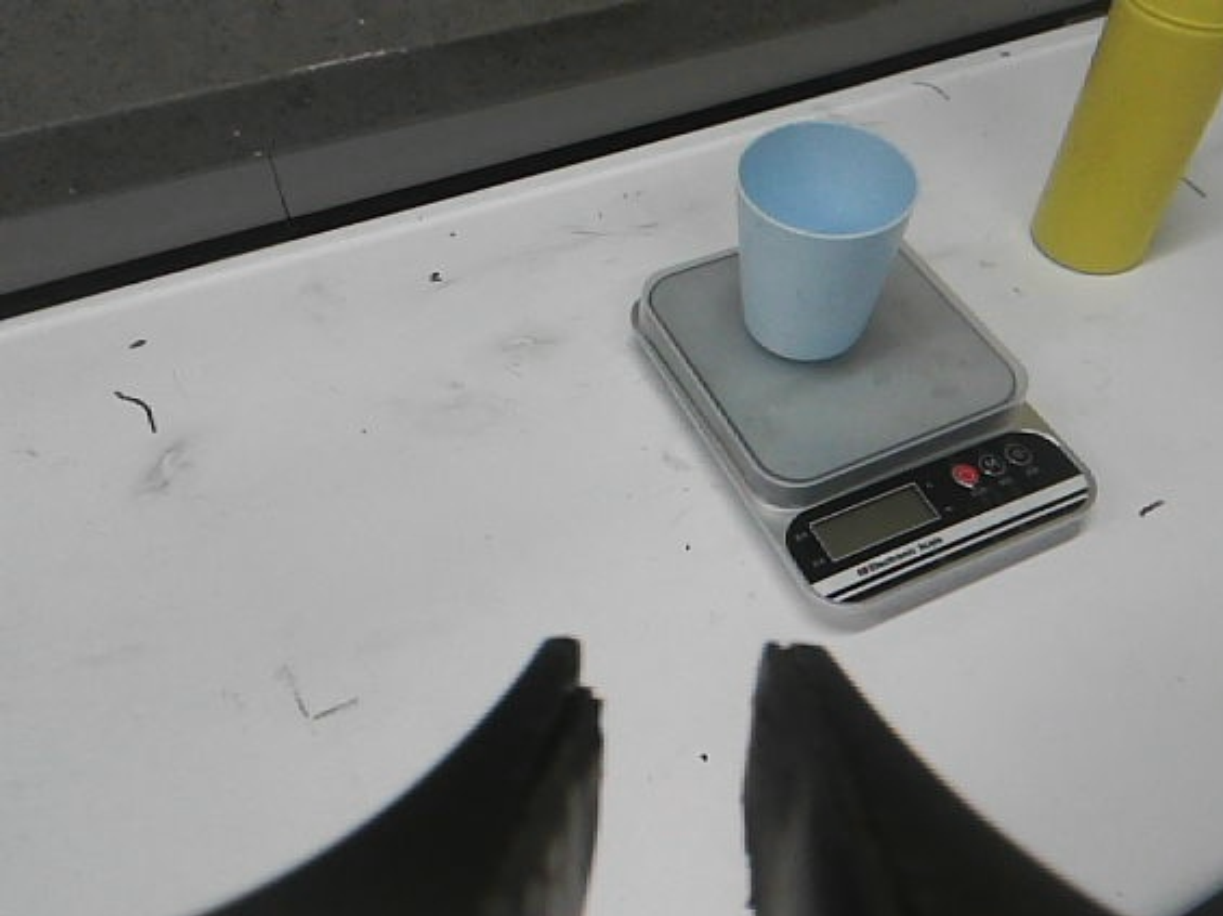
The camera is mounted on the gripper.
width of the cup (cm) ... 6.6
the cup longest dimension (cm) ... 10.1
the cup at (825, 189)–the bottle at (1165, 55) distance (cm) ... 16.8
